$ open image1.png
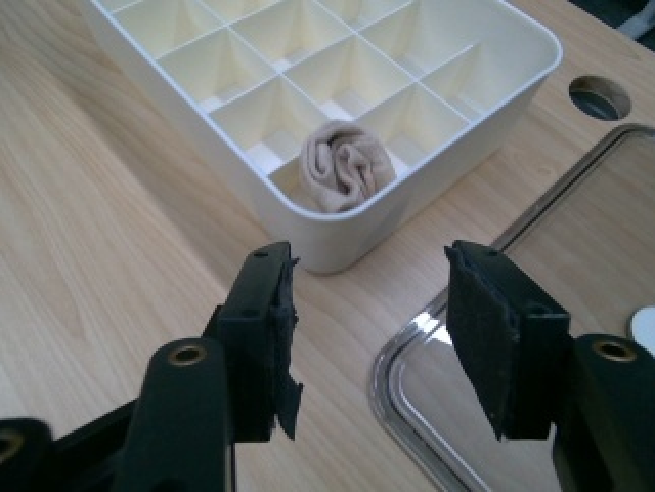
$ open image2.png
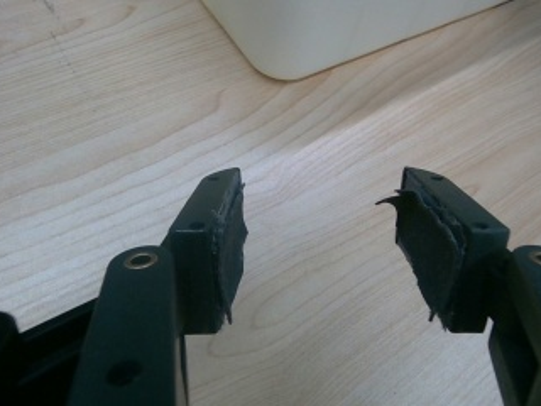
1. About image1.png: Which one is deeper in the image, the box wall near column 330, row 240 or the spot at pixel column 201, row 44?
spot at pixel column 201, row 44
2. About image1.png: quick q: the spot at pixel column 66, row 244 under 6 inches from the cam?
no
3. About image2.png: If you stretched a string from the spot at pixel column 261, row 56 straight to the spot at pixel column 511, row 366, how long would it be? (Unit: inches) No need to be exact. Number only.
8
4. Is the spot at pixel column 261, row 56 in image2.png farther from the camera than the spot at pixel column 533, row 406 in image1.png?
yes
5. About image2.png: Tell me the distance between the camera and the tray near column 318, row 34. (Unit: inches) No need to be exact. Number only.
8
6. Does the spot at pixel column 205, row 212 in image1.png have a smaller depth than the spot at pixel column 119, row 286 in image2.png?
no
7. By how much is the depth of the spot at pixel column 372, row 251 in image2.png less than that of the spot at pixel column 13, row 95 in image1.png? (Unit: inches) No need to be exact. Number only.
5
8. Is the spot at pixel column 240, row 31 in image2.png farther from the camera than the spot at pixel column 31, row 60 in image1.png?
no
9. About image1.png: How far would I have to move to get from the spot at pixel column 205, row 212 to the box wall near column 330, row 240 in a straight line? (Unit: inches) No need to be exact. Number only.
4
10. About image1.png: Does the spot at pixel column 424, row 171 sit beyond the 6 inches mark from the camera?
yes
